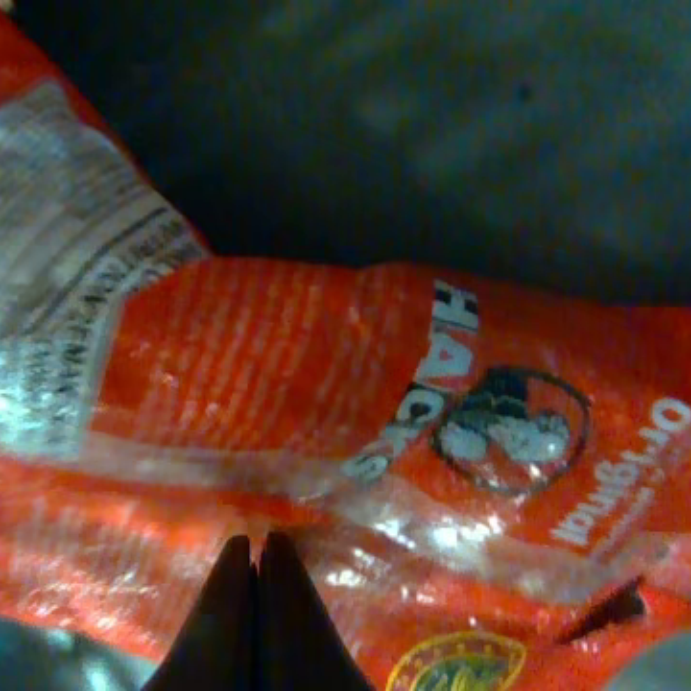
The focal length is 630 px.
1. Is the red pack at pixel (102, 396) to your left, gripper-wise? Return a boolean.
true
